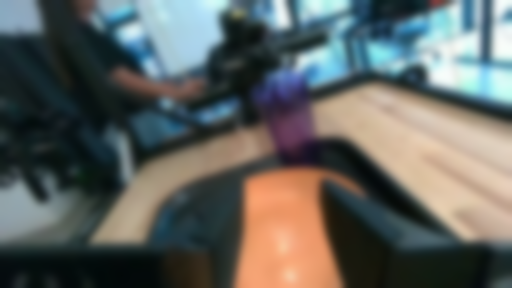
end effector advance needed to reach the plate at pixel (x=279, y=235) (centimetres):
17.2
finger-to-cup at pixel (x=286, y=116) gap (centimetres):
27.8
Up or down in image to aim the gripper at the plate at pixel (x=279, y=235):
down
